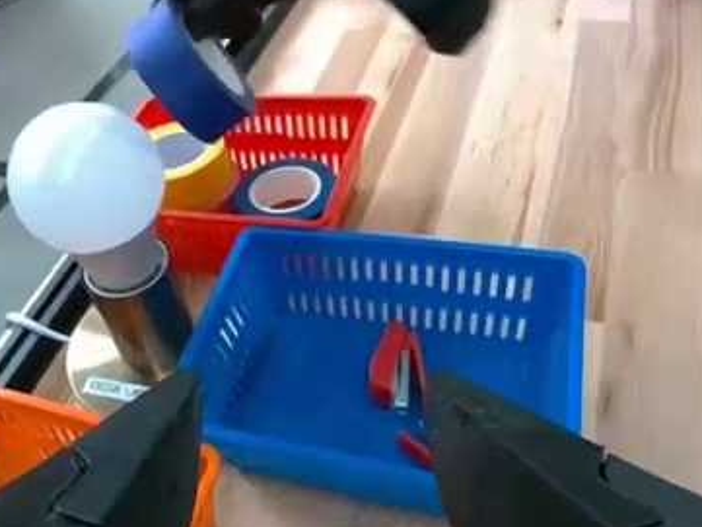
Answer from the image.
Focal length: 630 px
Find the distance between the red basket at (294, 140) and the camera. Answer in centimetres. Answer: Approx. 40 cm.
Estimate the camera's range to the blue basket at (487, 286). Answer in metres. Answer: Approx. 0.29 m.
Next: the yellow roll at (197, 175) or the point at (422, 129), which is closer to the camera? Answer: The yellow roll at (197, 175).
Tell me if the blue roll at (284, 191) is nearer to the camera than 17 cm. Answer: No.
